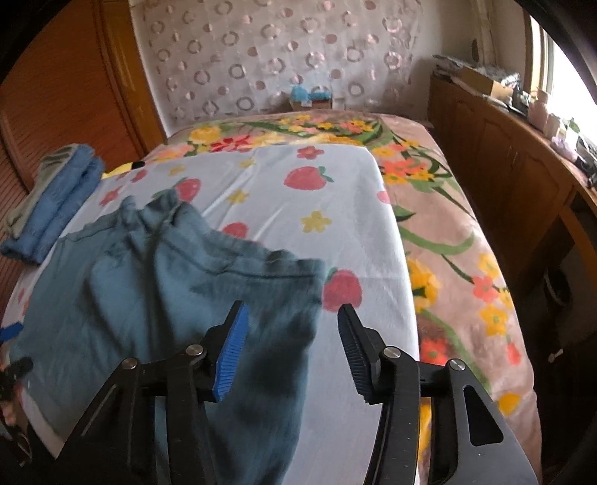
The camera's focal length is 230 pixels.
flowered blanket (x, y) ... (448,239)
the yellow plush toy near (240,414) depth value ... No yellow plush toy in this image
